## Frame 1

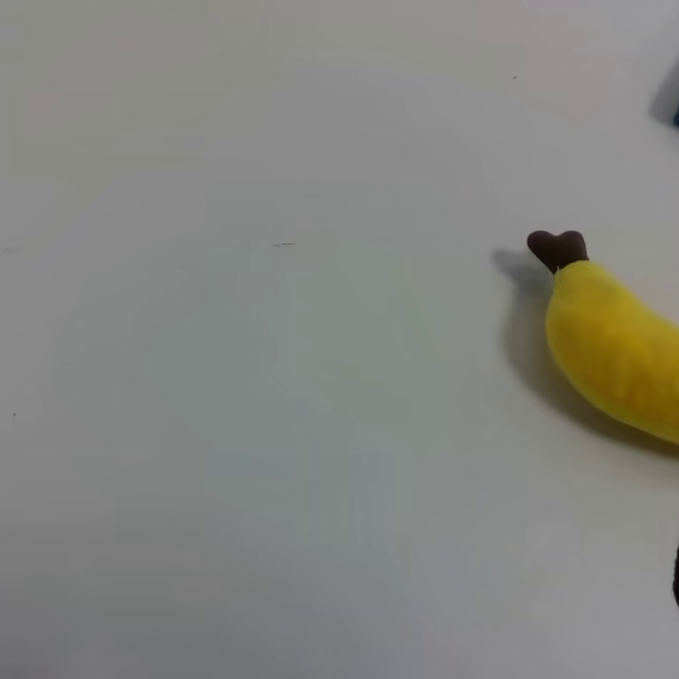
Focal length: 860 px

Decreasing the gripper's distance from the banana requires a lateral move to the right.
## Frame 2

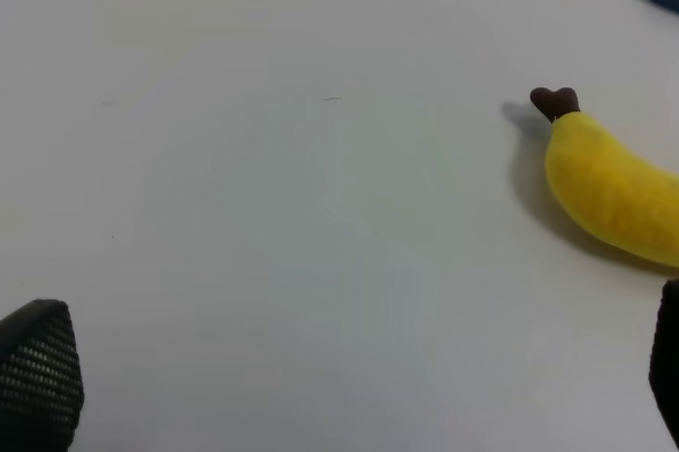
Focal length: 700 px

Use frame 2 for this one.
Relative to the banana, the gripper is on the left.
